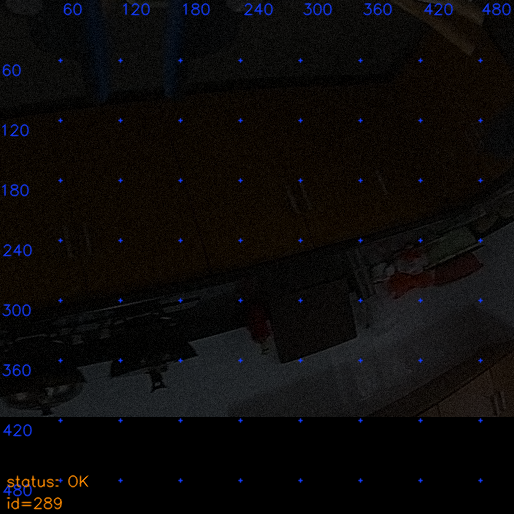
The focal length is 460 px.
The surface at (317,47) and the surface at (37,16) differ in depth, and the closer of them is the surface at (37,16).
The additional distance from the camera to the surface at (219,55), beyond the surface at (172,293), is 0.26 m.
